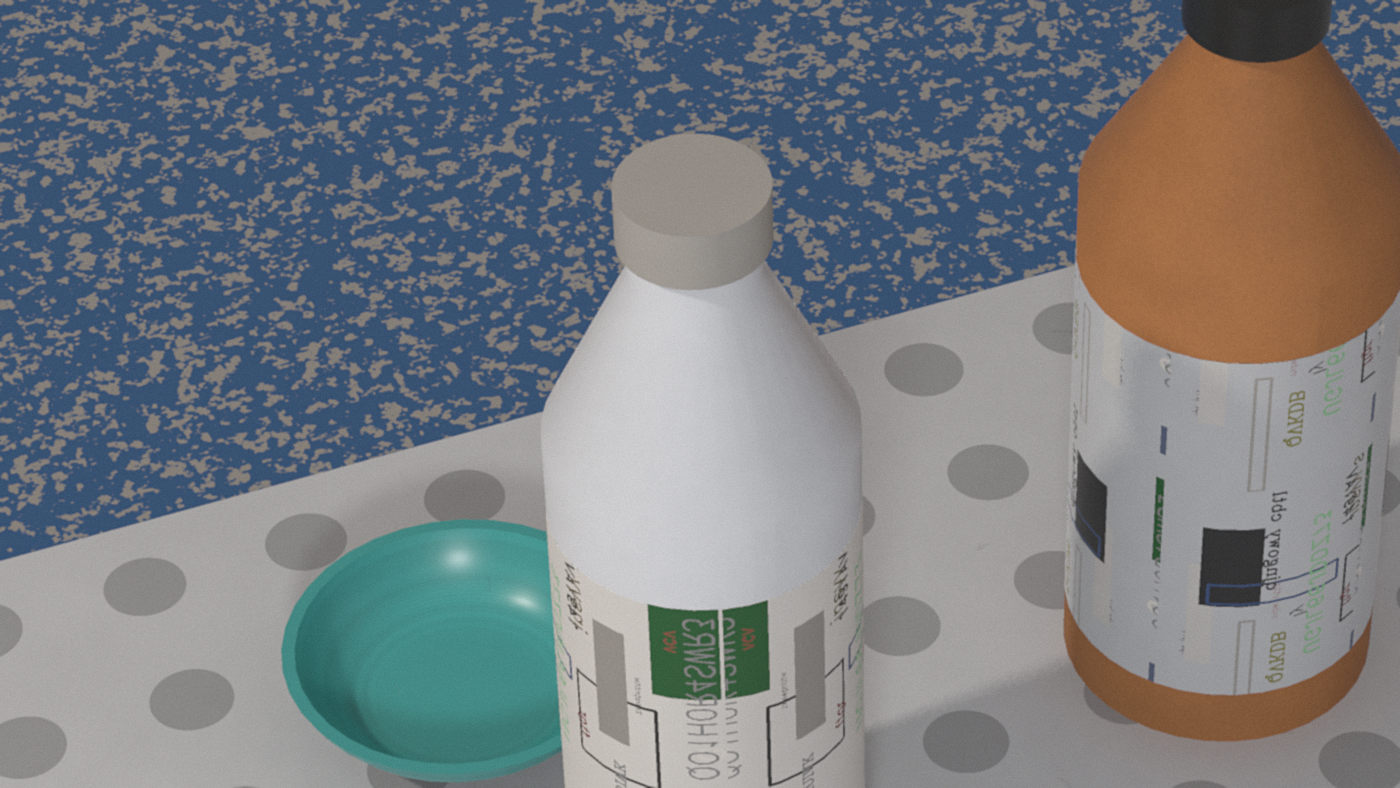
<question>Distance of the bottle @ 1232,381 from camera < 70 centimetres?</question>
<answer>Nope</answer>
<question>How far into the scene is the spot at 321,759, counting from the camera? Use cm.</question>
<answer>Depth: 104.1 centimetres.</answer>
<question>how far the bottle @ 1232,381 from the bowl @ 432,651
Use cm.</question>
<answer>It comes to 20.4 centimetres.</answer>
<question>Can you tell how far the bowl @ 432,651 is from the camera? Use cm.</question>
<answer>105.9 centimetres.</answer>
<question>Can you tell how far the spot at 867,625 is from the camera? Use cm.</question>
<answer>Around 106.7 centimetres.</answer>
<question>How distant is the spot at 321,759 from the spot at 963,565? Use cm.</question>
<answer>I get 15.6 centimetres.</answer>
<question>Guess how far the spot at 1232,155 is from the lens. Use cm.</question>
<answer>Somewhere near 94.3 centimetres.</answer>
